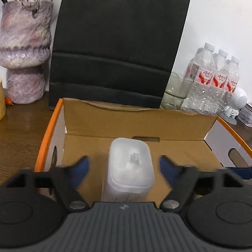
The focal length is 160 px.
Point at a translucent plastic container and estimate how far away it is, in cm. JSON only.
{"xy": [129, 168], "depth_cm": 14.2}
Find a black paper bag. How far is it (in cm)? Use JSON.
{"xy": [119, 40], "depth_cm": 29.1}
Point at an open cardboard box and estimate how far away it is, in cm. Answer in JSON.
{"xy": [138, 121], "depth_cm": 29.5}
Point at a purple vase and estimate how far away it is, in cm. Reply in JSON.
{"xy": [24, 51], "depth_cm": 26.2}
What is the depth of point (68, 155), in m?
0.24
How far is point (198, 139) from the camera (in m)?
0.35
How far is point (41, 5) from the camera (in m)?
0.23
